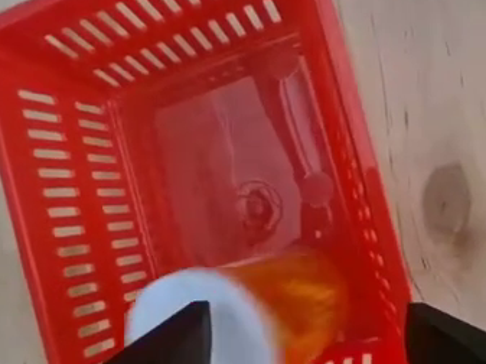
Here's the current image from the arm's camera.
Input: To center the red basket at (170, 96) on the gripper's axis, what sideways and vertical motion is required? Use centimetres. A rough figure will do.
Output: 5 centimetres left / 4 centimetres up
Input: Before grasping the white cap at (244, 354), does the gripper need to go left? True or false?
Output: true
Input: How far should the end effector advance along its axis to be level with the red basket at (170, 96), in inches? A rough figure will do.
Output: 4 inches
